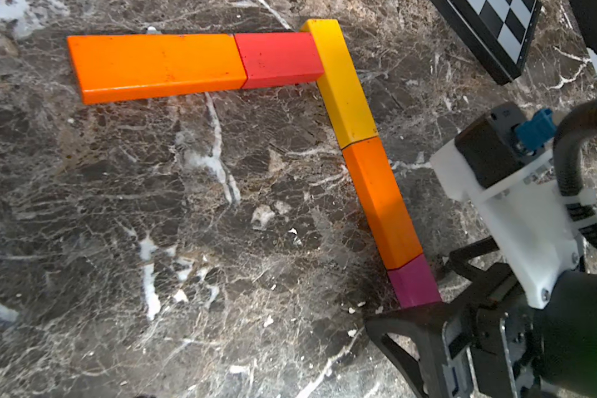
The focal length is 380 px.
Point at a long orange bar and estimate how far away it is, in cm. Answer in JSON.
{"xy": [158, 66], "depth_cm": 20.7}
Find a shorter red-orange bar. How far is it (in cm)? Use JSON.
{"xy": [278, 58], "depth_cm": 25.1}
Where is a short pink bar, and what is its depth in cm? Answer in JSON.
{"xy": [413, 283], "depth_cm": 27.1}
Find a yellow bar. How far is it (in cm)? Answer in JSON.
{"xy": [342, 84], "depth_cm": 27.7}
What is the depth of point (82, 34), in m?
0.203
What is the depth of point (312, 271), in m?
0.244
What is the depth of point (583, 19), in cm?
65.9
